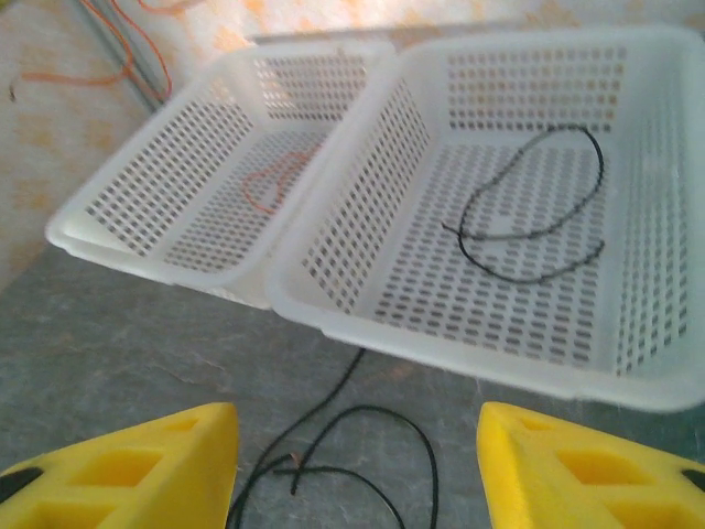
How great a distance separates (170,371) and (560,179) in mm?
419

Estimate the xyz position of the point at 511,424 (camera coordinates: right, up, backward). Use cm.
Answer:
(2.8, -3.0, -7.8)

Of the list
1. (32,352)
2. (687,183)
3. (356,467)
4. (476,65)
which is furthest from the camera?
(32,352)

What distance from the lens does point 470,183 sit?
0.45 metres

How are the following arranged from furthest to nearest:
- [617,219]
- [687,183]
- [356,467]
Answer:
[617,219]
[356,467]
[687,183]

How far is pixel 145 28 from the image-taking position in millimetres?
660

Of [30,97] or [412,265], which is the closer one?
[412,265]

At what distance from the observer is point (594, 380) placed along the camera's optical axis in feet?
0.68

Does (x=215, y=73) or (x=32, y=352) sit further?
(x=215, y=73)

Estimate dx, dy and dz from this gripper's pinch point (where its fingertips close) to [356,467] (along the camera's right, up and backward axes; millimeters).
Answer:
(-1, -115, -218)

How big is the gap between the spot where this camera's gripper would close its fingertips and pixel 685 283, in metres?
0.23

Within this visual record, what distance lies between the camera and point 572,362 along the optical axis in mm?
309

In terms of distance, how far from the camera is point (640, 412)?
0.28 meters

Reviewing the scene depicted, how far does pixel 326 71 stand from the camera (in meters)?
0.53

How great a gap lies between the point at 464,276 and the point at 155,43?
2.046 ft

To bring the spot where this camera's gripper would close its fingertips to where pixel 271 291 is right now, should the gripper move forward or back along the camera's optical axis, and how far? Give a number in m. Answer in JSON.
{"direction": "forward", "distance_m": 0.197}

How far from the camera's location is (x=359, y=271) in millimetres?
379

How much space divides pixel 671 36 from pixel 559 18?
0.10 m

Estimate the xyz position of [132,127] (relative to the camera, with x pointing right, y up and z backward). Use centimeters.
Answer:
(-39.4, 23.5, -75.0)

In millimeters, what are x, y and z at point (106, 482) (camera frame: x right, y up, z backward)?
(-41, -36, -70)

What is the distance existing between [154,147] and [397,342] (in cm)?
40.5

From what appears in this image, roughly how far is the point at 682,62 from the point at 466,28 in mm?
208

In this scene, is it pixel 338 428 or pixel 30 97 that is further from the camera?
pixel 30 97

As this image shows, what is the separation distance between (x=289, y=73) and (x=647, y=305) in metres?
0.48

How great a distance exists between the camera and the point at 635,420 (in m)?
0.28

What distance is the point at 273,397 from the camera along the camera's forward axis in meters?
0.36

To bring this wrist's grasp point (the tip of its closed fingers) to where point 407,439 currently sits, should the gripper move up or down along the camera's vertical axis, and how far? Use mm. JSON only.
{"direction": "down", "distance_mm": 95}
